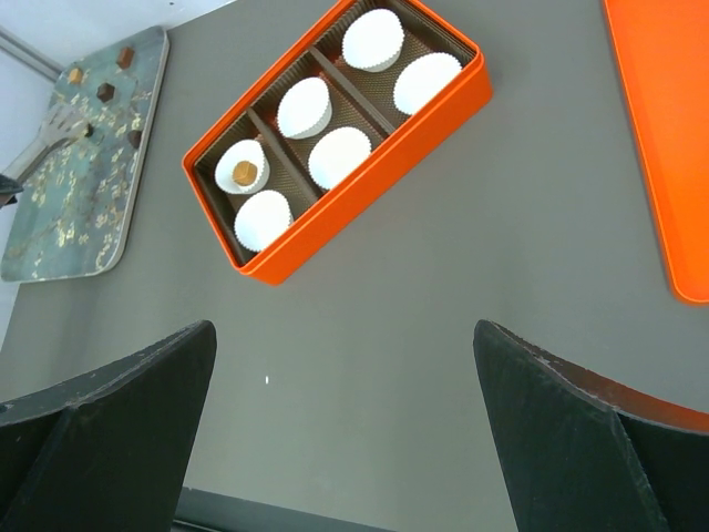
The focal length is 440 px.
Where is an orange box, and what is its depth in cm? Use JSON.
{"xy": [402, 139], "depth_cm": 41.0}
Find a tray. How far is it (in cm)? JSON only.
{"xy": [74, 210], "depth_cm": 71.0}
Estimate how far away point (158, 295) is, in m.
0.572
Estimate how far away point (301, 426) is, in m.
0.431
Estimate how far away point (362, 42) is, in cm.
49.4
